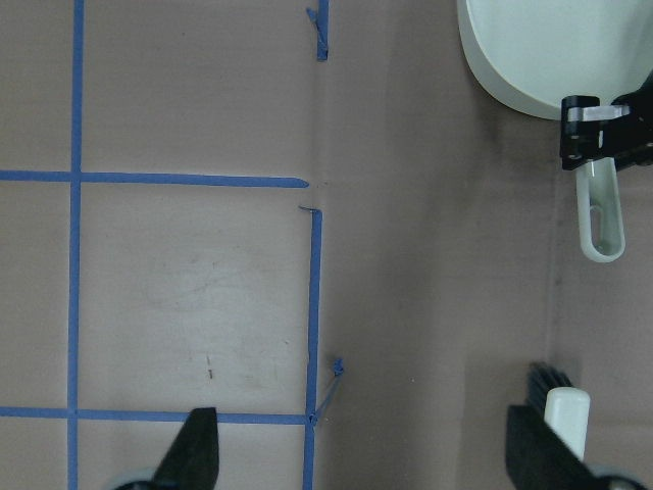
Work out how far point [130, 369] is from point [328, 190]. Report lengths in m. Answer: It comes to 0.268 m.
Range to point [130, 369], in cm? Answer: Looks like 47.6 cm.
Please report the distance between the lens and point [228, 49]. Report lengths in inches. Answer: 18.4 in or so.
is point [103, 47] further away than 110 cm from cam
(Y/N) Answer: N.
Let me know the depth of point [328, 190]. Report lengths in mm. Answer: The camera is 472 mm from point [328, 190].
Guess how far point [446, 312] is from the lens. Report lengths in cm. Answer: 47.7 cm from the camera.
